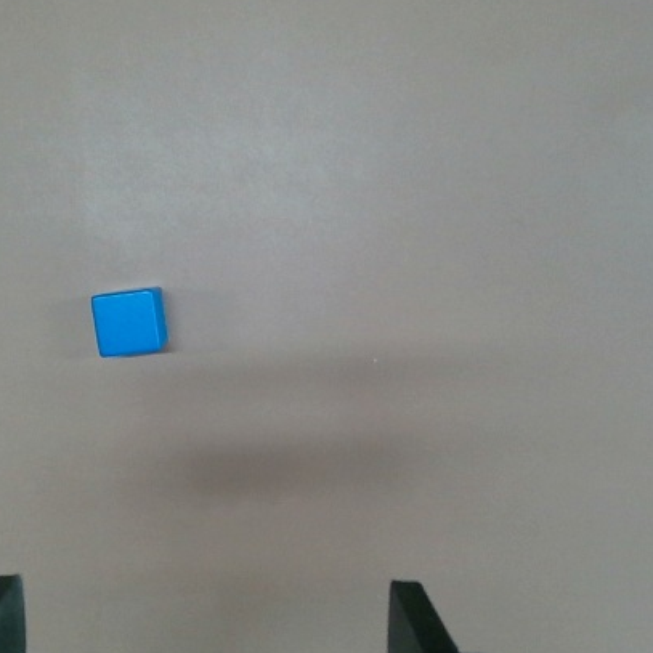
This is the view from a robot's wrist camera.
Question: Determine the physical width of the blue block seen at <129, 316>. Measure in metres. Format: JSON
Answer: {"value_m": 0.055}

